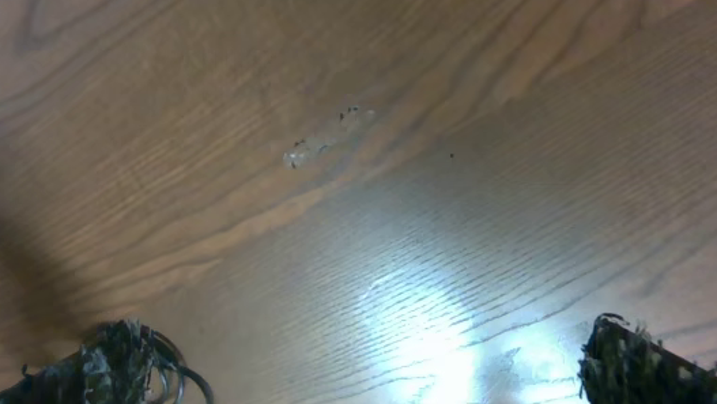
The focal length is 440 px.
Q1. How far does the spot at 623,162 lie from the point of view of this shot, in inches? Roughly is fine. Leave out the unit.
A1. 12

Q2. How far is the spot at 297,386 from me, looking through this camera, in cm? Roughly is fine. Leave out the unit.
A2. 41

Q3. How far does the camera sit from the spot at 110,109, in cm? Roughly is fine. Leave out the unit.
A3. 37

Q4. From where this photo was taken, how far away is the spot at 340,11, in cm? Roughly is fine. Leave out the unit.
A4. 32

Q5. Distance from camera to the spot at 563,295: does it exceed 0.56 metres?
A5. Nope.

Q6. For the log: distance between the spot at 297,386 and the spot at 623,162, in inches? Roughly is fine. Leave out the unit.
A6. 13

